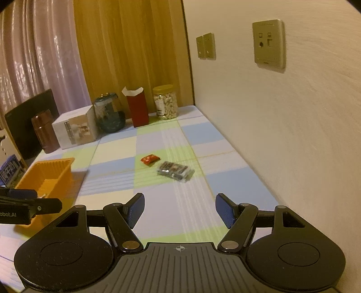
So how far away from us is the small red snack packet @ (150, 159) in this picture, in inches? 18 inches
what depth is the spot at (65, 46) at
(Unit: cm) 109 centimeters
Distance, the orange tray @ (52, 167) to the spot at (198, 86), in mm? 676 millimeters
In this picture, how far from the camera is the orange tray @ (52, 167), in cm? 45 centimeters
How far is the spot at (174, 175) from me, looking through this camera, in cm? 40 centimeters
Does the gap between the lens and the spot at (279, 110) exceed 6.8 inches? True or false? true
